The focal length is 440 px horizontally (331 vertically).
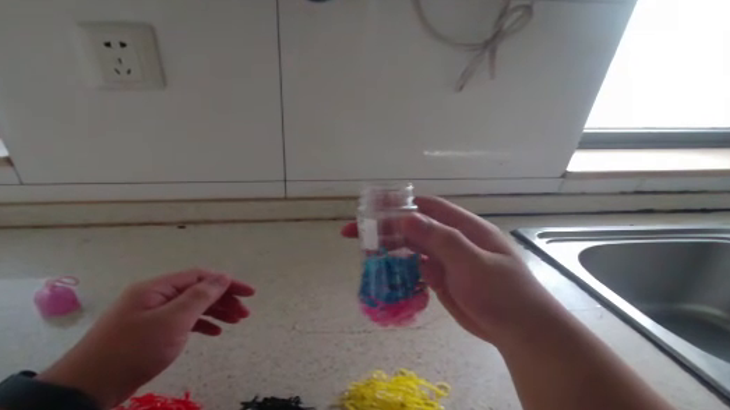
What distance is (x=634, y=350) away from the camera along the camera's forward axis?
402 mm

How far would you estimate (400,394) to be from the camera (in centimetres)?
30.7

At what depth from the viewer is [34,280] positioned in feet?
1.513

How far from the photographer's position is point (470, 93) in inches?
24.55

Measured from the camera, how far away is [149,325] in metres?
0.255

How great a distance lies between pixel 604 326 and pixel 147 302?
0.429m

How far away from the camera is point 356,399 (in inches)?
11.96

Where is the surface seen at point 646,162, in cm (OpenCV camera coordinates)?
(46.9, -8.9, 78.8)

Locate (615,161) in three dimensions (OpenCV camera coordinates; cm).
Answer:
(40.8, -8.8, 77.0)

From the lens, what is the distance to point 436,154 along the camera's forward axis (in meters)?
0.661

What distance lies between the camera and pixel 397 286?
27.2 cm

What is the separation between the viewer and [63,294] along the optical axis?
406mm

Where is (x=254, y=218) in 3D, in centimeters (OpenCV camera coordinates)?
(-17.4, 3.0, 67.2)

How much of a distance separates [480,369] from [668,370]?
0.551ft
